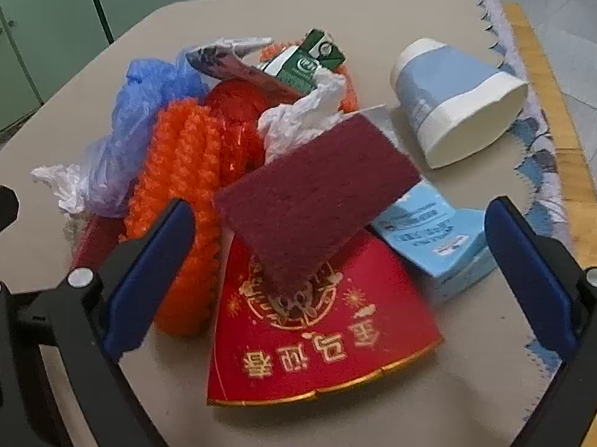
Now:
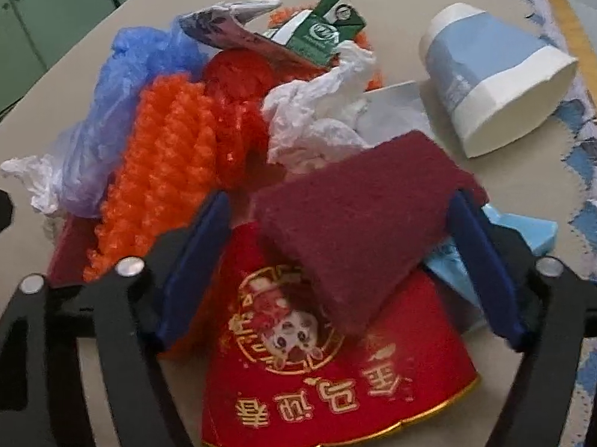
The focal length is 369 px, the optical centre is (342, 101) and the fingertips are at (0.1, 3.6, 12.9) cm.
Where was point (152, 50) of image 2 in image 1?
[164, 79]
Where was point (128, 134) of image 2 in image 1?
[147, 146]
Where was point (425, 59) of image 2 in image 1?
[395, 87]
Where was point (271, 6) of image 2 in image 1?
[265, 44]
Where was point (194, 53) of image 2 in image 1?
[197, 83]
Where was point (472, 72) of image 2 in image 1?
[433, 97]
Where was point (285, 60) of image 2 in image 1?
[276, 90]
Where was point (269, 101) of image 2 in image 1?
[263, 120]
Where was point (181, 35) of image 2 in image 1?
[186, 67]
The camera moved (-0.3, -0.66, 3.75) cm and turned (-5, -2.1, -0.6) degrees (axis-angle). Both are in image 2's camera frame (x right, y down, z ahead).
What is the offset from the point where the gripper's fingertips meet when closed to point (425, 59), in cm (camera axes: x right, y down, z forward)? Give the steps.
Match in image 1: (395, 87)
Lens distortion: too large to triangulate
Depth by eye: about 21.1 cm
Right of the camera: about 4.9 cm
Down from the camera: about -2.5 cm
From the fingertips = (right, down, depth) - fingertips = (4.9, -2.5, 21.1) - (0.1, 3.6, 12.9) = (4.8, -6.1, 8.2) cm
Between the fingers? no
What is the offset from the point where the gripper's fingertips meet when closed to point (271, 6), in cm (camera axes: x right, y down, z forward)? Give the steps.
Match in image 1: (265, 44)
Lens distortion: small
With the camera's turn undone = (265, 44) rotated by (5, 2.1, 0.6) degrees = (279, 10)
Disparity in x = 279 - 271 = 8 px, too small to triangulate
Depth by eye: about 18.5 cm
Right of the camera: about -3.7 cm
Down from the camera: about -4.9 cm
From the fingertips = (right, down, depth) - fingertips = (-3.7, -4.9, 18.5) - (0.1, 3.6, 12.9) = (-3.8, -8.5, 5.6) cm
Between the fingers? no
